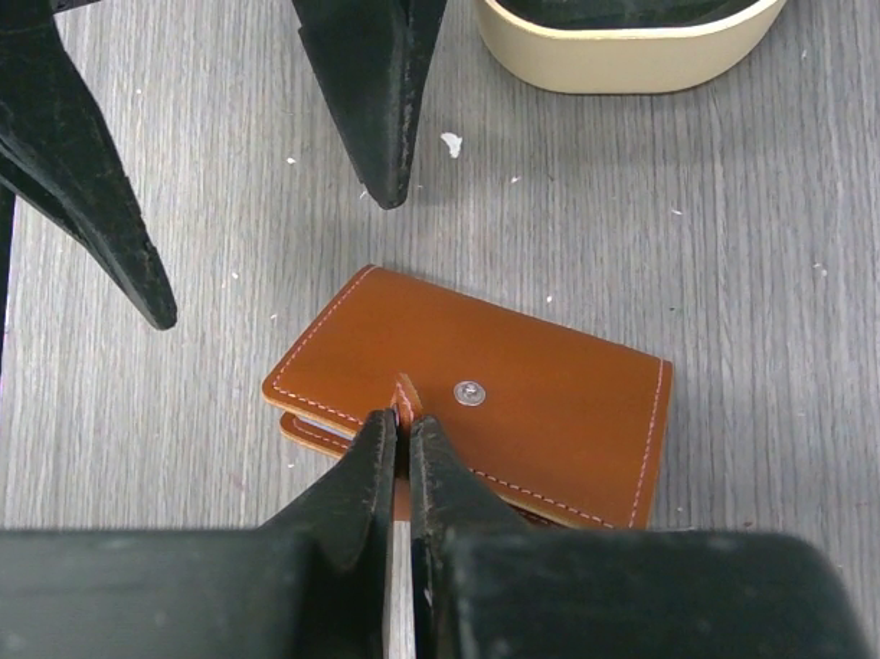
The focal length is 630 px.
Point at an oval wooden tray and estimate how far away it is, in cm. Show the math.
Location: (617, 58)
Edges: (487, 47), (755, 47)
Apparent span = 755 − 487 = 268 px
Real span ≈ 8.2 cm
Depth = focal length × real span / apparent span = 630 × 8.2 / 268 = 19.3 cm
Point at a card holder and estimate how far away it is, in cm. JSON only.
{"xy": [530, 409], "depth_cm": 16.8}
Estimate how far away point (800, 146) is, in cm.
20.2
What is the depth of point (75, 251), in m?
0.258
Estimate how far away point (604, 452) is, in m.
0.160
